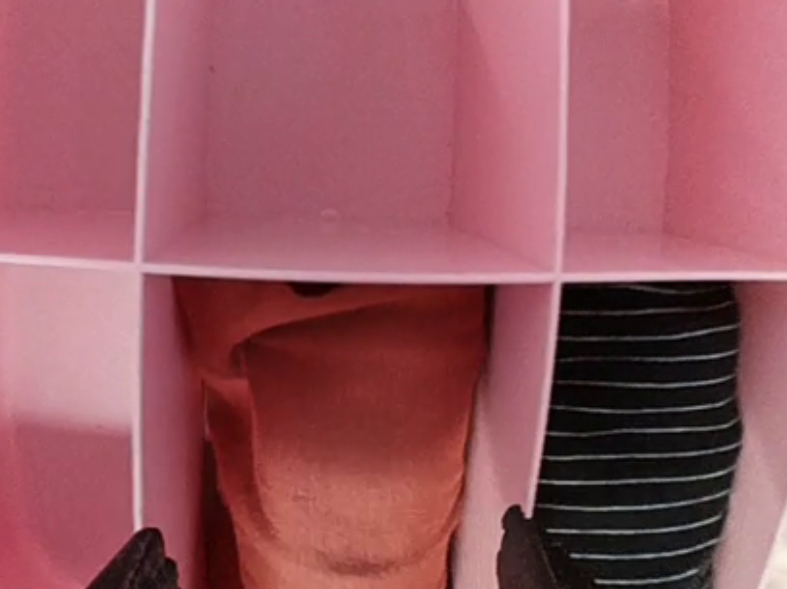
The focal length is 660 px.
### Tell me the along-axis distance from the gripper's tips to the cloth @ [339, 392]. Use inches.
Around 1 inch.

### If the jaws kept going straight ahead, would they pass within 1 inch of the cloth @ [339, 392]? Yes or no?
Yes.

